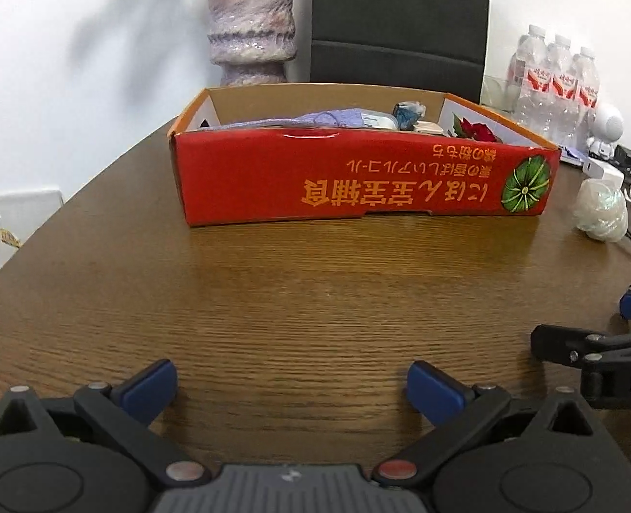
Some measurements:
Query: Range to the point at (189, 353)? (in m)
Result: 0.165 m.
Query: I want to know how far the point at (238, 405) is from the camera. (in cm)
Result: 14.4 cm.
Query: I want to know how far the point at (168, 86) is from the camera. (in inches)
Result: 23.0 in.
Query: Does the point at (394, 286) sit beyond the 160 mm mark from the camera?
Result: Yep.
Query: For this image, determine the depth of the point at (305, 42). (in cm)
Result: 53.5 cm.
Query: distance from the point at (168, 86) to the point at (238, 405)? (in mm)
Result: 629 mm.
